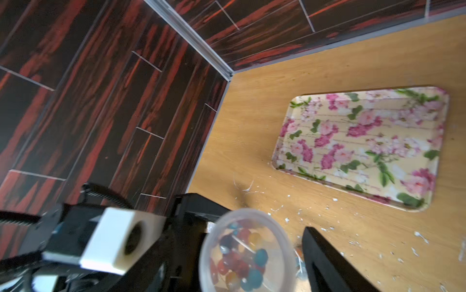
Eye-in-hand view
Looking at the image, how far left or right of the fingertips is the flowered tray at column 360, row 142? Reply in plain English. My estimate is 259 mm right.
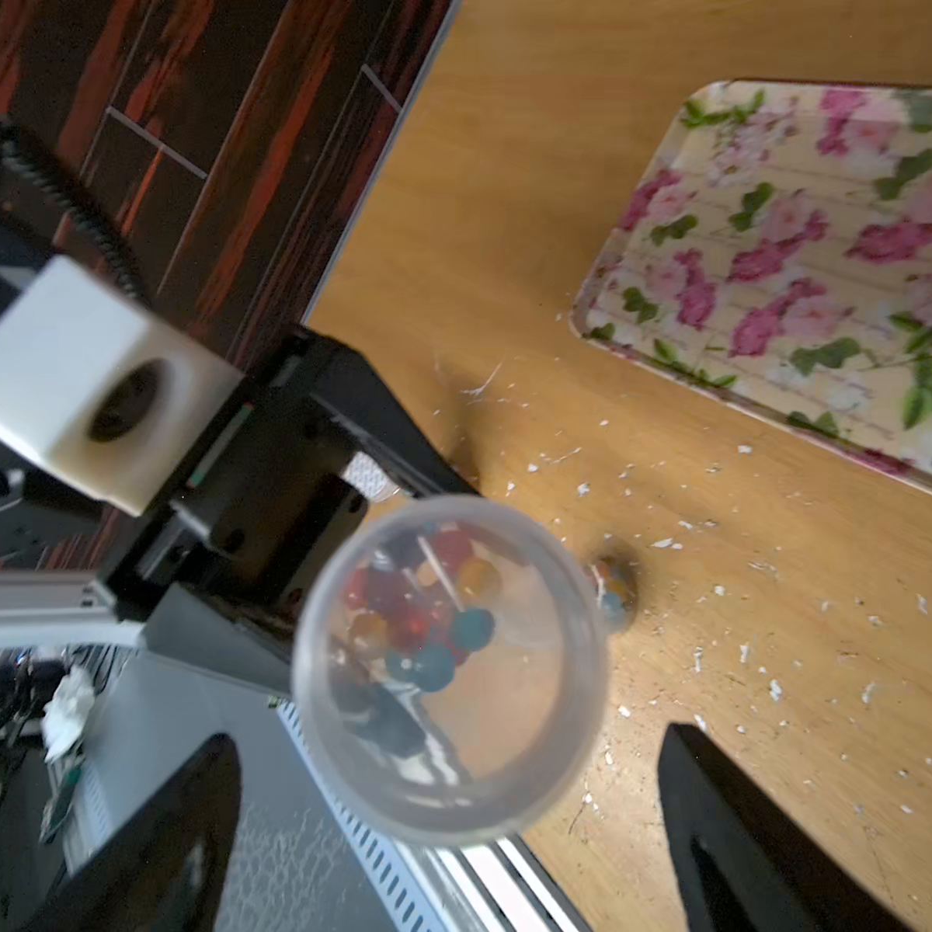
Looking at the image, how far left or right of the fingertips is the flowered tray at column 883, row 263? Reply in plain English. My estimate is 277 mm right.
